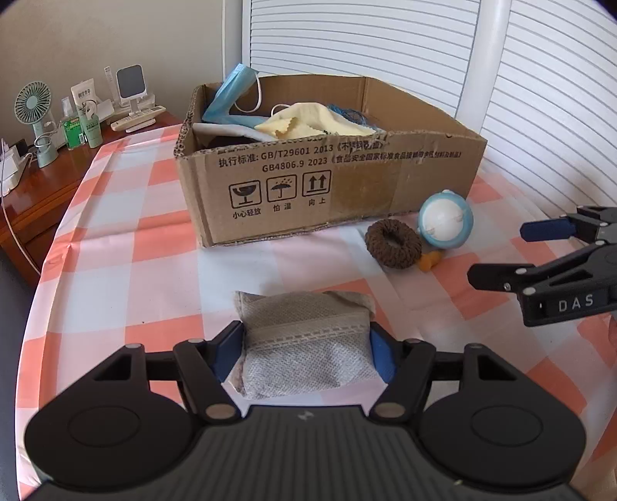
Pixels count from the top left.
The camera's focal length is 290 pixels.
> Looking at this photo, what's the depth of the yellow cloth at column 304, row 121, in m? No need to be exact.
0.28 m.
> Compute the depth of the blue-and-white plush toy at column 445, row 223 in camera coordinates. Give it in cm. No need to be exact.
19 cm.
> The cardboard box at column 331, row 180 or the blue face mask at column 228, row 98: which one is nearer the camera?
The cardboard box.
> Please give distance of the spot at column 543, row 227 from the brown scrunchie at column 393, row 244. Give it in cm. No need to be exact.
15 cm.
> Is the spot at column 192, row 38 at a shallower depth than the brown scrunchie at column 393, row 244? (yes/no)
No.
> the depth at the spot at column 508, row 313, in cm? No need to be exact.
17 cm.
